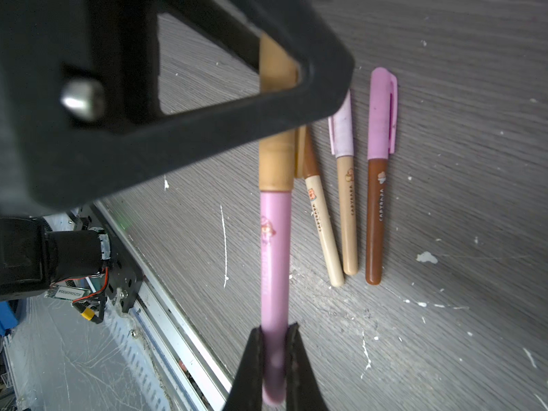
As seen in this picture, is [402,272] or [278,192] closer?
[278,192]

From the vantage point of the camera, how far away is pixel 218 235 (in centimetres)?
24.2

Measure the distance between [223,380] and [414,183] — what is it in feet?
0.79

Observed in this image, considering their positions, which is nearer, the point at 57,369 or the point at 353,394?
the point at 353,394

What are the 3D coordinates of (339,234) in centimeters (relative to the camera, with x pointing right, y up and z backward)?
(5.0, -2.1, -17.7)

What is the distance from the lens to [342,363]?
0.17m

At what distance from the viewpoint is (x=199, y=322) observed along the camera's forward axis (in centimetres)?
25.3

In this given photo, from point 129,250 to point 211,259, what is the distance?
158 millimetres

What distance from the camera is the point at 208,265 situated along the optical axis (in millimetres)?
248

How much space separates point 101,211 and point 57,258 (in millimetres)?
99

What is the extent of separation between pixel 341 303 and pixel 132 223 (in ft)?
0.98

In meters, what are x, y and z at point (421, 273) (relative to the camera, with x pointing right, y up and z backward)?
(0.096, -0.042, -0.149)

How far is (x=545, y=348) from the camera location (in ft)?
0.39

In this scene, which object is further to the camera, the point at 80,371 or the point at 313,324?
the point at 80,371

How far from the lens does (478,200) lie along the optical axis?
0.14 meters

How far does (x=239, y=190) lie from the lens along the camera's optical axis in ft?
0.75

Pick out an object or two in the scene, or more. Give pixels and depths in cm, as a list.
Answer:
- pink pen (274, 256): 8.4 cm

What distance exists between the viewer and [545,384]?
119 mm
